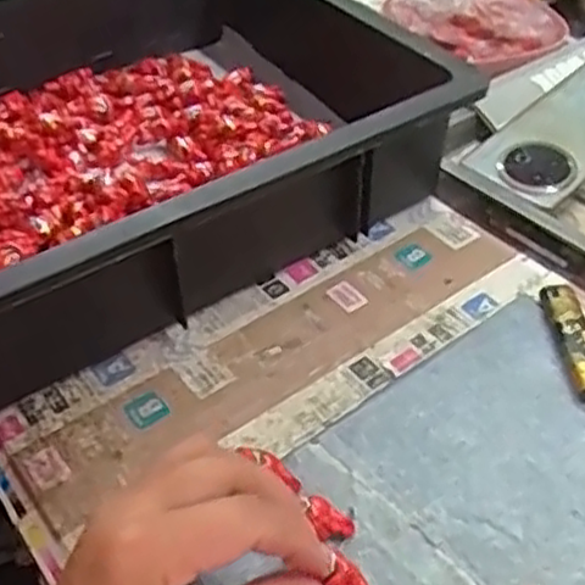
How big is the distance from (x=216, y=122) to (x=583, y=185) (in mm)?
254

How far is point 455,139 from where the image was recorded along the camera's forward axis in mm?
598

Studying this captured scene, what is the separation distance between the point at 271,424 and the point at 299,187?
0.127 m

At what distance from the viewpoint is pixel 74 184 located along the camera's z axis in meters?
0.553

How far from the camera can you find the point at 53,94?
634 mm

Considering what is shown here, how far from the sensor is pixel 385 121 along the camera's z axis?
0.468 m

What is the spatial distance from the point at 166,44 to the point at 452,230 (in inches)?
11.94

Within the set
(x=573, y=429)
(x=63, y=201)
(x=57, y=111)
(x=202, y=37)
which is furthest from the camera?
(x=202, y=37)

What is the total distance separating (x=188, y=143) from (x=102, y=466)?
247mm

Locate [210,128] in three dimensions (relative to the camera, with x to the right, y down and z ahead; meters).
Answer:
(-0.057, -0.114, 0.585)

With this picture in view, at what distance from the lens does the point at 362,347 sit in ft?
1.557

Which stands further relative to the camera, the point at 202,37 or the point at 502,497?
the point at 202,37

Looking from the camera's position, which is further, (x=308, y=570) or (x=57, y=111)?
(x=57, y=111)

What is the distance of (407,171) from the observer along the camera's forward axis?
1.718 ft

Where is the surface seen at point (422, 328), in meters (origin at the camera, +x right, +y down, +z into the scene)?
(0.074, 0.021, 0.482)

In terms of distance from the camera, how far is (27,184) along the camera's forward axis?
1.811 feet

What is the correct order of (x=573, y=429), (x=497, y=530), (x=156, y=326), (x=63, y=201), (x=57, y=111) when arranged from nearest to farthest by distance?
(x=497, y=530) → (x=573, y=429) → (x=156, y=326) → (x=63, y=201) → (x=57, y=111)

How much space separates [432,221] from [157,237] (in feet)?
0.683

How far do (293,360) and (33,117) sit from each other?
28.0 centimetres

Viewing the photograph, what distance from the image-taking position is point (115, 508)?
315 mm

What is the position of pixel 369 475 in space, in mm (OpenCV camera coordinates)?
(38, 89, 415)

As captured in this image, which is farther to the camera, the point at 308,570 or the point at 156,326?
the point at 156,326

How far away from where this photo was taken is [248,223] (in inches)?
18.05
